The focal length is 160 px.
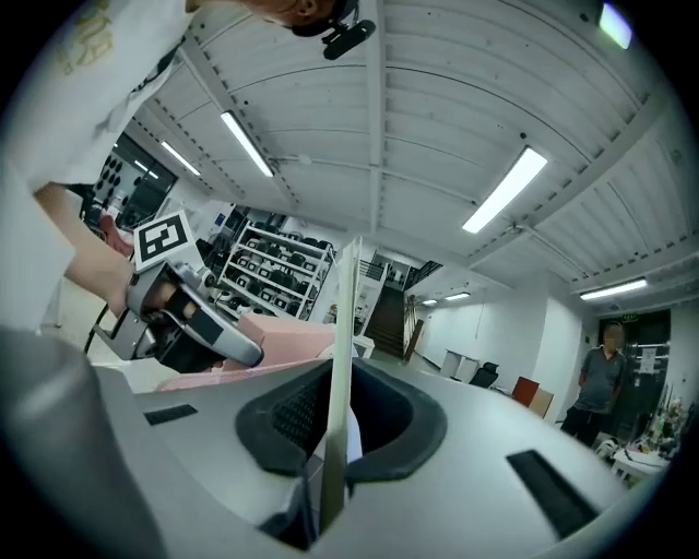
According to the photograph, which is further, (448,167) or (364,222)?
(364,222)

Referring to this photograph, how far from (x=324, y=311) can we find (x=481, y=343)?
3.563 m

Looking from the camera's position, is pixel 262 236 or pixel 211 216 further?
pixel 211 216

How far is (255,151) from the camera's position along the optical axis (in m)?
1.846

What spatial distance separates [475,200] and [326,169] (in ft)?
7.202

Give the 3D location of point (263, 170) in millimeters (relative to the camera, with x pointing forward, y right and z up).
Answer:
(2217, -1338, 1708)

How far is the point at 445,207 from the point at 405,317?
136.35 inches

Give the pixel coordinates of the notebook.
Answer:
[344,329]

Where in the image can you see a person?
(601, 377)

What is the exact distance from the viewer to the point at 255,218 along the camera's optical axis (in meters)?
6.000

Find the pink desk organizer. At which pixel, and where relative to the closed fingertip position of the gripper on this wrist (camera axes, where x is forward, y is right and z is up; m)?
(289, 331), offset (0.117, -0.075, -0.025)

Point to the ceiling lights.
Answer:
(505, 189)

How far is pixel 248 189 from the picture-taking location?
12.551 ft

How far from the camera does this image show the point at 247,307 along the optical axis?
10.580ft

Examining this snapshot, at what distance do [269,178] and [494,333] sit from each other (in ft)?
19.097

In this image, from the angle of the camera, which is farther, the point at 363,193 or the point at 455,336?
the point at 455,336

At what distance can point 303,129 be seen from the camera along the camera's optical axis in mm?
1687

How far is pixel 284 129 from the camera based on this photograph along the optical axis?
174.3cm

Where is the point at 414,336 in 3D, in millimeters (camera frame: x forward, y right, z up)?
(4332, 1906, -1696)

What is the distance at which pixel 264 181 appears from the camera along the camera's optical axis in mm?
3234

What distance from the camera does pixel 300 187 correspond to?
10.081ft
